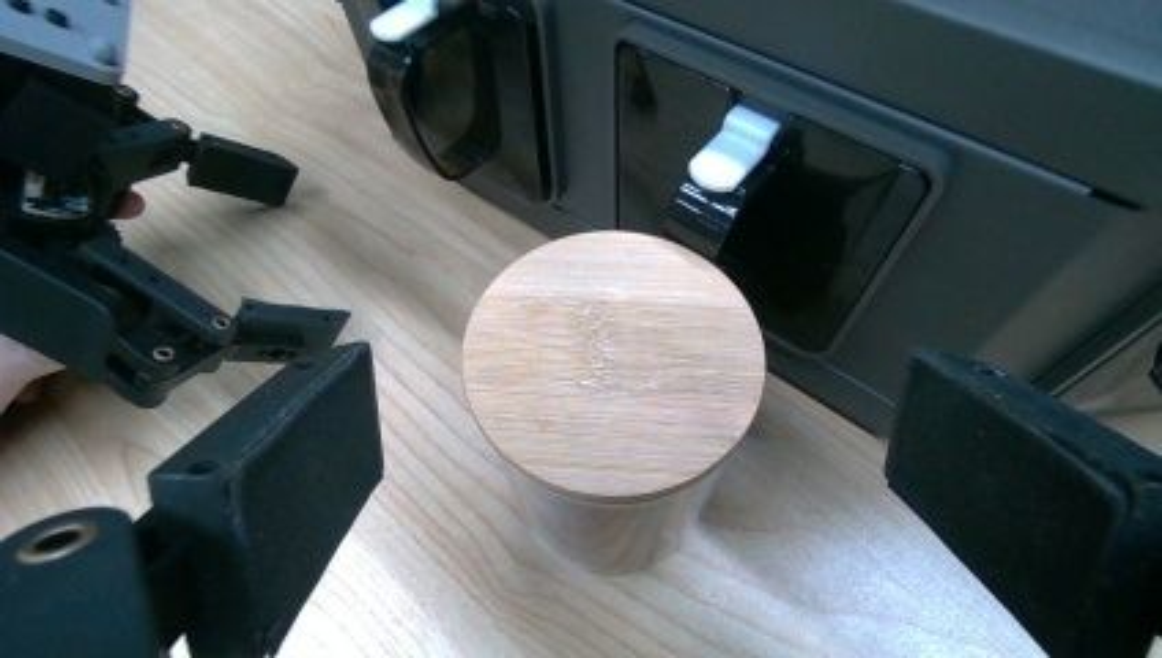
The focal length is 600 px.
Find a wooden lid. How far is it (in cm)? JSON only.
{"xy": [615, 360], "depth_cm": 13.2}
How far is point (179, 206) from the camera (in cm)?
28.2
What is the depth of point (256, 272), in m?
0.259
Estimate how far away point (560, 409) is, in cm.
12.6
